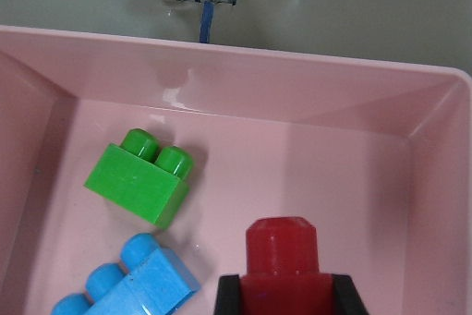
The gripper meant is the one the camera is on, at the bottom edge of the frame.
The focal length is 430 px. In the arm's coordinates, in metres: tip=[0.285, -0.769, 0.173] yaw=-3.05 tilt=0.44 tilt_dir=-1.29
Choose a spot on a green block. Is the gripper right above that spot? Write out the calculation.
Green block: pixel (151, 188)
Going straight down, the gripper lands at: (285, 304)
Error right in the image ≈ -0.099 m
Error up in the image ≈ 0.078 m
Image right, in the arm's axes = (cos(yaw), sin(yaw)) = (cos(-3.05), sin(-3.05)) = (-0.996, -0.091)
Image up, in the arm's axes = (-sin(yaw), cos(yaw)) = (0.091, -0.996)
Move = error right × image right + error up × image up = -0.099 × (-0.996, -0.091) + 0.078 × (0.091, -0.996) = (0.106, -0.069) m
Goal = tip + move = (0.285, -0.769) + (0.106, -0.069) = (0.391, -0.838) m
Length of the move = √(0.106² + (-0.069)²) = 0.126 m
Lined up (within 0.02 m)? 0.126 ≥ 0.02, so no
